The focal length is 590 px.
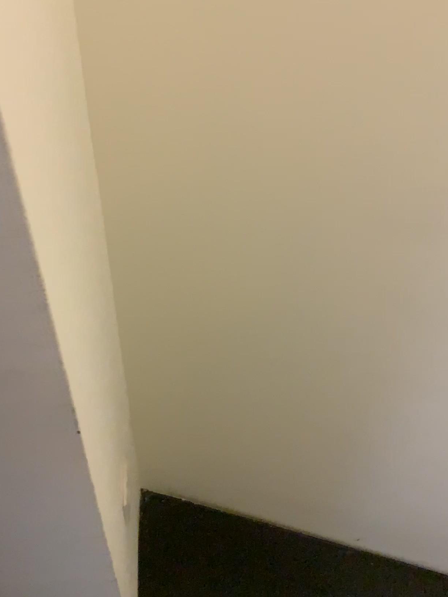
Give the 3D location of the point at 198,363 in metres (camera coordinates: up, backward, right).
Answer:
(-0.12, -1.11, -0.05)

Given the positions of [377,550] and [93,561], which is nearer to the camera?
[93,561]

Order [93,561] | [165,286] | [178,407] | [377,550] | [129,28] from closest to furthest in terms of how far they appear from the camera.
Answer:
1. [129,28]
2. [93,561]
3. [165,286]
4. [178,407]
5. [377,550]

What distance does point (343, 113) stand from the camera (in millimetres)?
687

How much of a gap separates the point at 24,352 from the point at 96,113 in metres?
0.39

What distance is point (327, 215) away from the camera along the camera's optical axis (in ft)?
2.61

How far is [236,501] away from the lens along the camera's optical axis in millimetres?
1444

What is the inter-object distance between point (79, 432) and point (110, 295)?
407 millimetres

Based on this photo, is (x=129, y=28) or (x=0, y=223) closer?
(x=0, y=223)

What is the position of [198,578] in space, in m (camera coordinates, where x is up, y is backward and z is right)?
(-0.64, -1.37, -0.06)

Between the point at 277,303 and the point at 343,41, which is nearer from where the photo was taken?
the point at 343,41

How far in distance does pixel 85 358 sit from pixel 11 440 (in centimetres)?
13

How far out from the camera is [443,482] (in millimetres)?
1145

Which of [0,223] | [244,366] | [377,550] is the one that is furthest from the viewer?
[377,550]

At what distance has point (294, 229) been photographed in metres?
0.83

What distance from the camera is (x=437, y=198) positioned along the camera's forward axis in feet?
2.39

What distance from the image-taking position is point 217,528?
145cm

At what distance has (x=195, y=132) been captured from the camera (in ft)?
2.51

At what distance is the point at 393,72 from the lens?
638 millimetres

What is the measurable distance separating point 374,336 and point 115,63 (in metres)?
0.55

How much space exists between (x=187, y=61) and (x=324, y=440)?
771 millimetres

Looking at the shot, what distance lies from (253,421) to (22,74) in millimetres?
892

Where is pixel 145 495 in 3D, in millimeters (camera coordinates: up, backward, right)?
(-502, -1513, -199)
